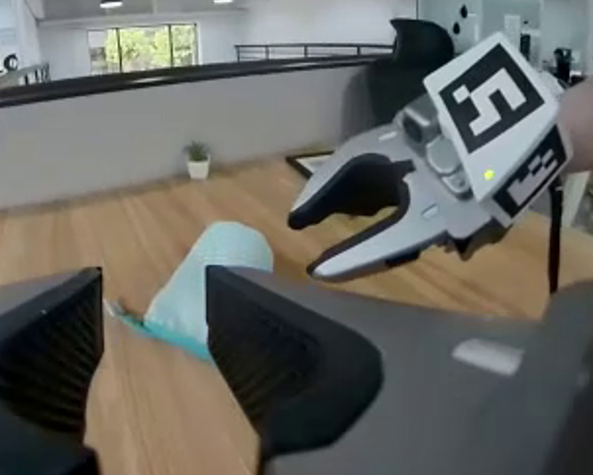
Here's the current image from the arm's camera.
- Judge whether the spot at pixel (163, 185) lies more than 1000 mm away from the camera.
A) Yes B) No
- B) No
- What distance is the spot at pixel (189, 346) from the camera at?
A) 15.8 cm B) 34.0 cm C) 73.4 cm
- B) 34.0 cm
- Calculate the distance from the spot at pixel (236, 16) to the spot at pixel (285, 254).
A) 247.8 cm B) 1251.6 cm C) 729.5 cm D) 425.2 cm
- C) 729.5 cm
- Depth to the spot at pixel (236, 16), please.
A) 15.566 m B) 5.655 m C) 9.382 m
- B) 5.655 m
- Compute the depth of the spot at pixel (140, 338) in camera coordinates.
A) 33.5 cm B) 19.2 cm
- A) 33.5 cm
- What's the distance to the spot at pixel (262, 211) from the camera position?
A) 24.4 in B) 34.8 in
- A) 24.4 in
